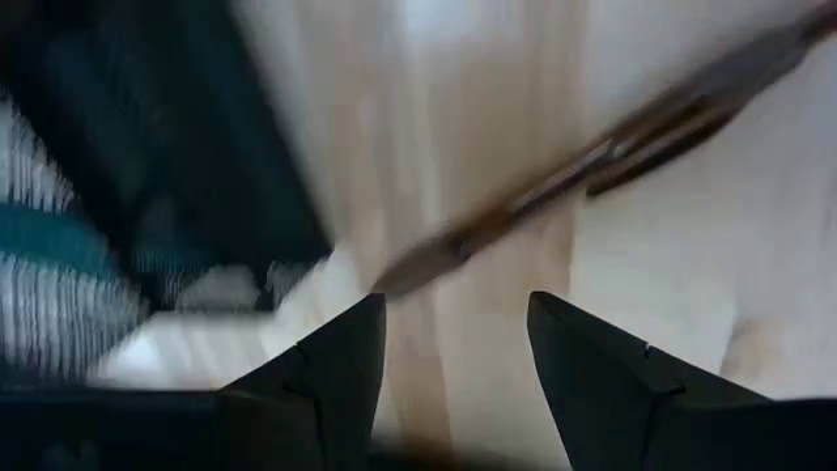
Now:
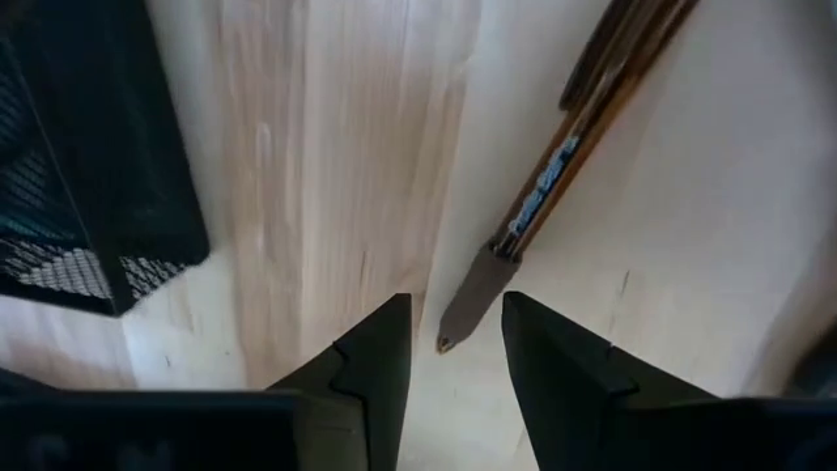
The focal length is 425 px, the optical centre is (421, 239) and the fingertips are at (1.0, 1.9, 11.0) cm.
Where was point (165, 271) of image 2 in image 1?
[294, 272]
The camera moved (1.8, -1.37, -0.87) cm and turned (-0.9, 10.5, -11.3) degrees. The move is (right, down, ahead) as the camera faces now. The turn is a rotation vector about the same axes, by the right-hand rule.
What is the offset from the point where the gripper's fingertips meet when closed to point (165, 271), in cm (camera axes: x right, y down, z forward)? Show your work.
Match in image 1: (294, 272)
Lens distortion: small
Without the rotation = (294, 272) rotated by (0.9, -10.5, 11.3) degrees = (200, 232)
Disparity in y = 232 - 271 = -39 px
Pixels from centre = 232 - 239 = -7 px
Depth = (focal length * move down - pixels from centre * move ahead) / disparity = (425 * (-1.37) - (-7) * (-0.87)) / (-39) = (-582.25 - 6.09) / (-39) = -588.34 / (-39) = 15.1 cm
Right of the camera = (x - centre x) * depth / focal length = (165 - 421) * 15.1 / 425 = -9.1 cm
Down from the camera = (y - centre y) * depth / focal length = (271 - 239) * 15.1 / 425 = 1.1 cm
Offset = (right, down, depth) - fingertips = (-9.1, 1.1, 15.1) - (1.0, 1.9, 11.0) = (-10.1, -0.8, 4.1) cm
Between the fingers? no
